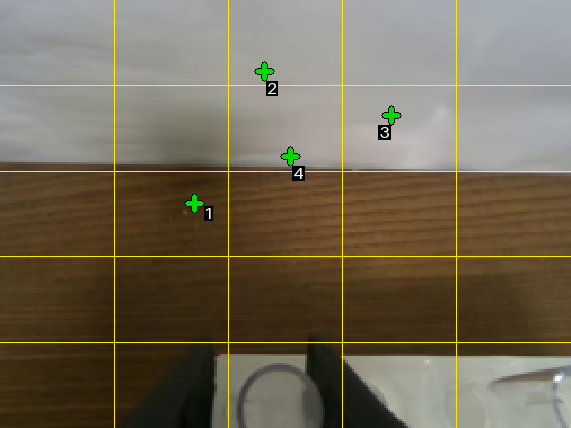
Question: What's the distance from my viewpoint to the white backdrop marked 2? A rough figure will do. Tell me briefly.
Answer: 20 cm from the camera.

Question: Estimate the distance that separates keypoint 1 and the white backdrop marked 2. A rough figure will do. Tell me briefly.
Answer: My estimate is 9 cm.

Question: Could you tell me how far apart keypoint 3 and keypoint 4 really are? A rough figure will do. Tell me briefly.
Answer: 7 cm

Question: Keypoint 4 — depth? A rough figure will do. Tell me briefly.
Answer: It's roughly 26 cm from the lens.

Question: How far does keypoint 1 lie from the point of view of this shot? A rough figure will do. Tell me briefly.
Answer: Keypoint 1 sits about 25 cm away.

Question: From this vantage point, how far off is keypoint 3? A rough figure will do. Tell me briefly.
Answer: About 23 cm.

